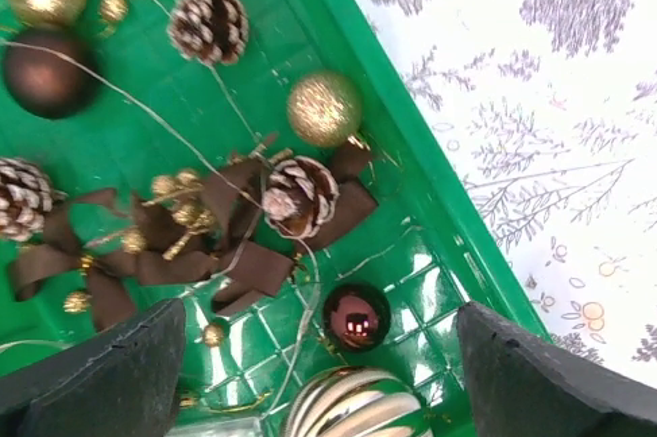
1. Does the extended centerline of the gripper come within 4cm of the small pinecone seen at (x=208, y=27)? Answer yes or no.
No
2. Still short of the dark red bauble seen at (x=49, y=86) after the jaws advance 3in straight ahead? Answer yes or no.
Yes
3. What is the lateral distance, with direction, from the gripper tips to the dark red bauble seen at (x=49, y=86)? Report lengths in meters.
Left by 0.136m
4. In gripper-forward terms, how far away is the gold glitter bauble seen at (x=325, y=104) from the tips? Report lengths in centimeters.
13.0cm
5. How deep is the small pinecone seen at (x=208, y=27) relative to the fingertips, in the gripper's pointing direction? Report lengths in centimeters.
16.2cm
